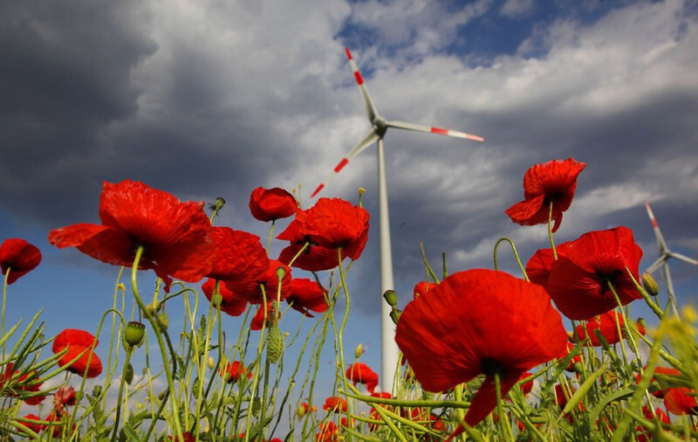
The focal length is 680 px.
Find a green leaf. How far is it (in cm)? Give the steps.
Pixel: (584, 389)
Opposite edges: (562, 415), (607, 362)
Apparent size = sqrt((607 - 562)**2 + (415 - 362)**2) = 70 px
True size ~ 3.1 cm
Distance = focal length * true size / apparent size = 680 * 3.1 / 70 = 30.1 cm
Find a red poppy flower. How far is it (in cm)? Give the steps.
Pixel: (479, 334)
Opposite edges: (399, 346), (561, 320)
Apparent size = sqrt((561 - 399)**2 + (346 - 320)**2) = 164 px
True size ~ 7.3 cm
Distance = focal length * true size / apparent size = 680 * 7.3 / 164 = 30.3 cm
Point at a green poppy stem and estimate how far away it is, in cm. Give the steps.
Pixel: (550, 233)
Opposite edges: (550, 201), (556, 260)
Apparent size = sqrt((556 - 550)**2 + (260 - 201)**2) = 59 px
True size ~ 4.7 cm
Distance = focal length * true size / apparent size = 680 * 4.7 / 59 = 54.2 cm
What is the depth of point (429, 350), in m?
0.311
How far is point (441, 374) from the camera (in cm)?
32.0
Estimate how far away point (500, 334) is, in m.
0.301
